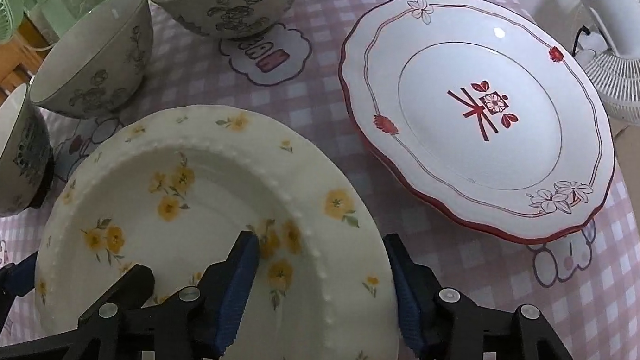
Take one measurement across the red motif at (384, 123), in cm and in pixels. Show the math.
True size ≈ 1.3 cm
Endpoints: (374, 117), (398, 132)
Size in pixels = √((398 − 374)² + (132 − 117)²) = 28 px
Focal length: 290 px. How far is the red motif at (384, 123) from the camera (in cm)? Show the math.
Distance from the camera = focal length × true size / size in pixels = 290 × 1.3 / 28 = 13.5 cm
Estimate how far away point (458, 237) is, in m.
0.126
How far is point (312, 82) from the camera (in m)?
0.180
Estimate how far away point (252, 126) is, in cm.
13.0
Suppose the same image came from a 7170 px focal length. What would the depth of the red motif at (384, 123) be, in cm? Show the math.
Distance from the camera = focal length × true size / size in pixels = 7170 × 1.3 / 28 = 332.9 cm
